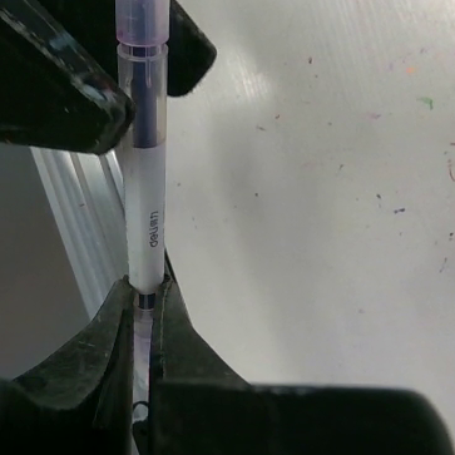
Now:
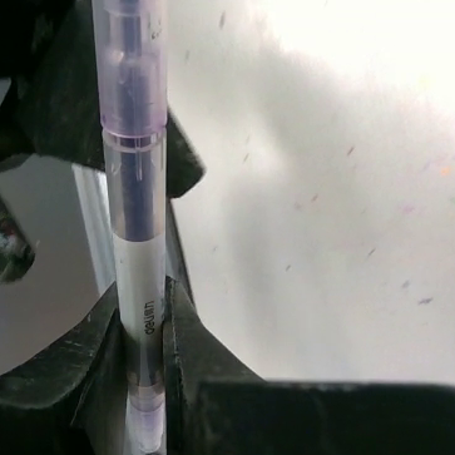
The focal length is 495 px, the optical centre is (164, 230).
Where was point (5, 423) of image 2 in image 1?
on the gripper
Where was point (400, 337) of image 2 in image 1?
[377, 251]
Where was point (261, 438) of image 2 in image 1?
on the gripper
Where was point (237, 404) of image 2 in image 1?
on the gripper
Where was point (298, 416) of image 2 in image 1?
on the gripper
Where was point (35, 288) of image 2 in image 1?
out of view
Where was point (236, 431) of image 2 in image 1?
on the gripper
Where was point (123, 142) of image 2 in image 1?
moved
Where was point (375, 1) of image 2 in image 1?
out of view
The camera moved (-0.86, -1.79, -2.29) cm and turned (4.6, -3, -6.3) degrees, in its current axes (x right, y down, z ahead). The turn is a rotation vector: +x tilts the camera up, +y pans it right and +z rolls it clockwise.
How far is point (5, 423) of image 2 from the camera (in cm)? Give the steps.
Same point in image 1: it moves with the camera, so can't triangulate
Estimated depth ≈ 3.5 cm
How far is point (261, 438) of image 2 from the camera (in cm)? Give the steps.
Same point in image 1: it moves with the camera, so can't triangulate
Estimated depth ≈ 3.2 cm
